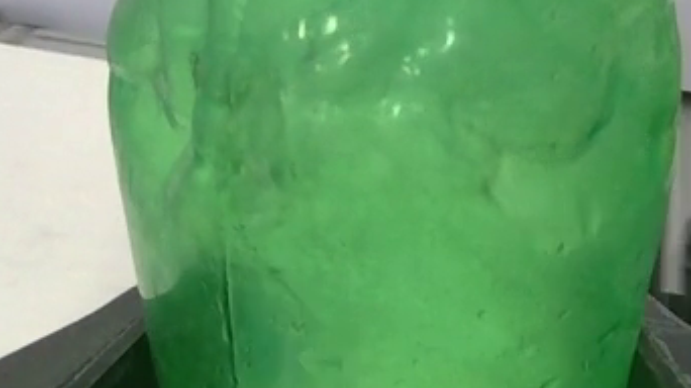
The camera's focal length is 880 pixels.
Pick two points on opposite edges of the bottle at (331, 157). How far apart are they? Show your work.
Actual span ≈ 5.6 cm
Endpoints: (118, 157), (669, 157)
Apparent span = 669 − 118 = 551 px
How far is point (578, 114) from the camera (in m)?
0.078
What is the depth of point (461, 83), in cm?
7.3
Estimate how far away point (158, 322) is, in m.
0.094
